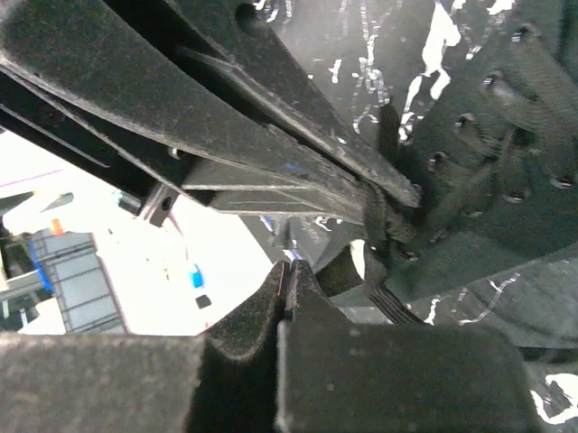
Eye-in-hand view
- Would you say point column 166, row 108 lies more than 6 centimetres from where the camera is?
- yes
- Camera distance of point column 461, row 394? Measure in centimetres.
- about 3 centimetres
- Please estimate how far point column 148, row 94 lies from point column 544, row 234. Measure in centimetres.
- about 14 centimetres
